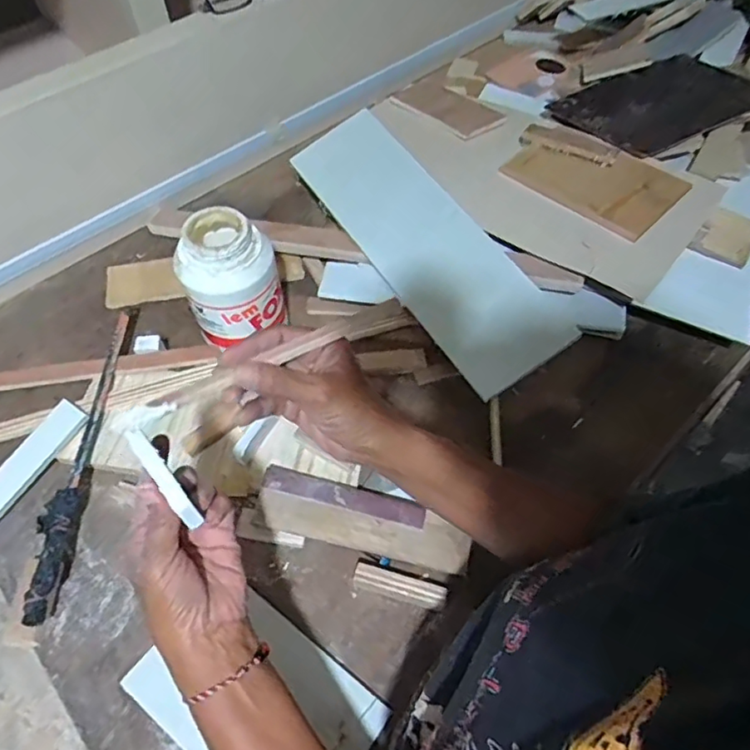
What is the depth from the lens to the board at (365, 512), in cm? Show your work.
Edges: (259, 494), (469, 550)
True size across the line of sight ~ 20.1 cm
Size in pixels = sqrt((469 - 259)**2 + (550 - 494)**2) = 217 px
Focal length ~ 560 px
Distance = focal length * true size / size in pixels = 560 * 20.1 / 217 = 51.9 cm
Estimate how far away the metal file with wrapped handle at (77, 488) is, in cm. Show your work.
Edges: (121, 314), (45, 619)
True size across the line of sight ~ 30.4 cm
Size in pixels = sqrt((121 - 45)**2 + (619 - 314)**2) = 314 px
Distance = focal length * true size / size in pixels = 560 * 30.4 / 314 = 54.2 cm
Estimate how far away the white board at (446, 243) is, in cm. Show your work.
Edges: (336, 126), (537, 366)
True size across the line of sight ~ 35.1 cm
Size in pixels = sqrt((537 - 336)**2 + (366 - 126)**2) = 313 px
Distance = focal length * true size / size in pixels = 560 * 35.1 / 313 = 62.8 cm
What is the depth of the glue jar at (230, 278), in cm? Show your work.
Edges: (200, 209), (254, 333)
True size across the line of sight ~ 14.0 cm
Size in pixels = sqrt((254 - 200)**2 + (333 - 209)**2) = 135 px
Distance = focal length * true size / size in pixels = 560 * 14.0 / 135 = 58.1 cm
